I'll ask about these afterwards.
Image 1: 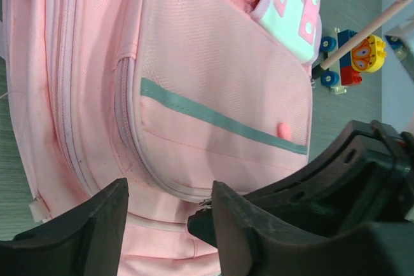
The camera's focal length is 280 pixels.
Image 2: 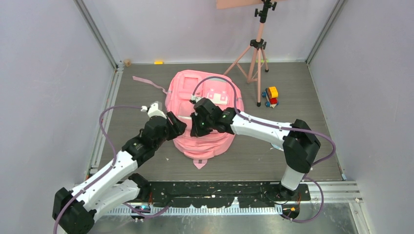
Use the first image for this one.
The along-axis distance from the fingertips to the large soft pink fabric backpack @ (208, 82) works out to 9 cm.
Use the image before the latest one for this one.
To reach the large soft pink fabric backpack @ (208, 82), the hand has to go right.
